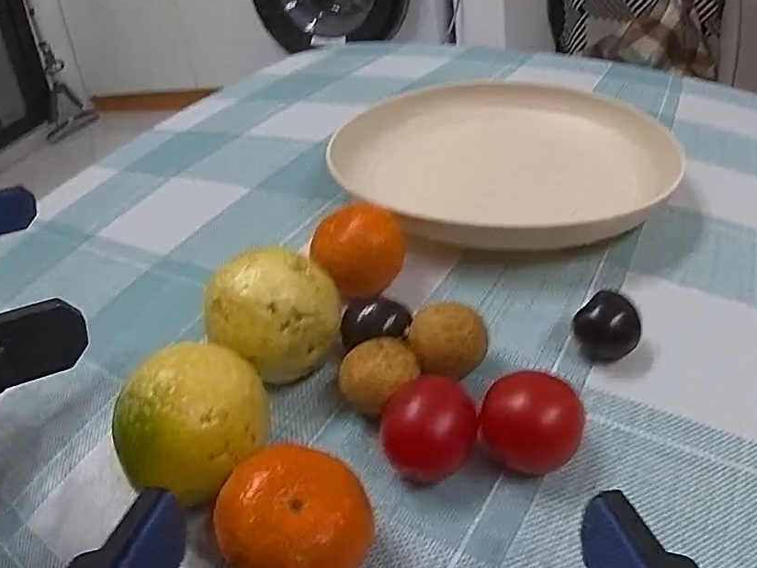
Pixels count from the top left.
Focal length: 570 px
Asked which side of the small brown fruit seen at (379, 364) the red tomato seen at (532, 418) is on, which answer would be a lie, right or left?
Answer: left
Counting the red tomato seen at (532, 418) and the small brown fruit seen at (379, 364), how many lie further right in the image than the small brown fruit seen at (379, 364): none or one?
Answer: one
